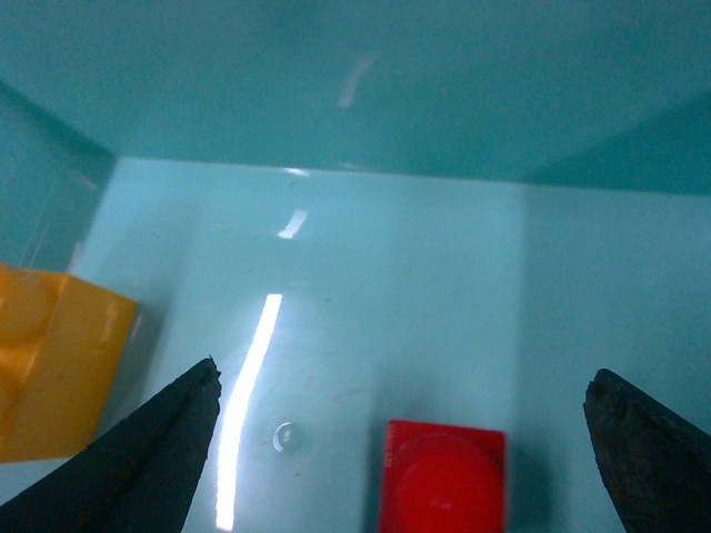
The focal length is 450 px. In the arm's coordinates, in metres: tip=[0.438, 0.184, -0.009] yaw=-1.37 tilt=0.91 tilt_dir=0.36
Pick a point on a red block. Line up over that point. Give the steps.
Red block: pixel (443, 476)
Spot straight below the gripper: (421, 402)
Gap right in the image ≈ 0.008 m
Gap up in the image ≈ -0.021 m
Image right, in the arm's axes = (cos(yaw), sin(yaw)) = (cos(-1.37), sin(-1.37)) = (0.199, -0.980)
Image up, in the arm's axes = (-sin(yaw), cos(yaw)) = (0.980, 0.199)
Move = gap right × image right + gap up × image up = 0.008 × (0.199, -0.980) + (-0.021) × (0.980, 0.199) = (-0.019, -0.012) m
Target = tip + move = (0.438, 0.184) + (-0.019, -0.012) = (0.419, 0.172) m
Distance to move = √((-0.019)² + (-0.012)²) = 0.022 m
Lined up already (within 0.02 m)? 0.022 ≥ 0.02, so no
